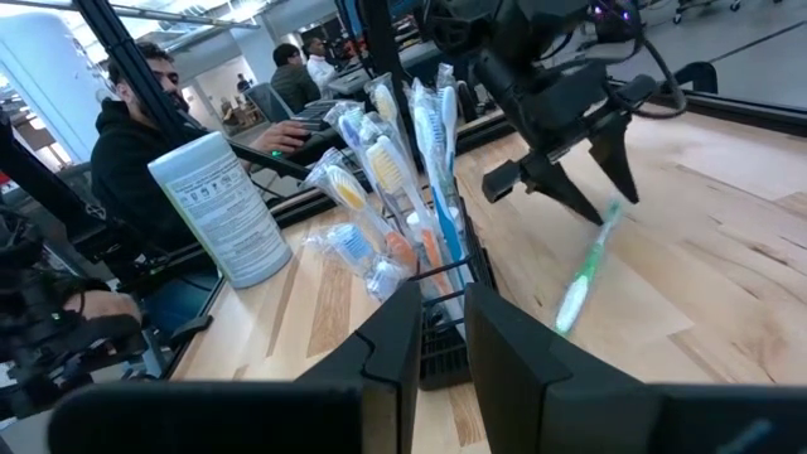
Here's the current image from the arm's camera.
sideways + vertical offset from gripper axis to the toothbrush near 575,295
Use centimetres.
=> right 12.7, down 11.0
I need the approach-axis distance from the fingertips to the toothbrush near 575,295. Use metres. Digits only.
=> 0.194
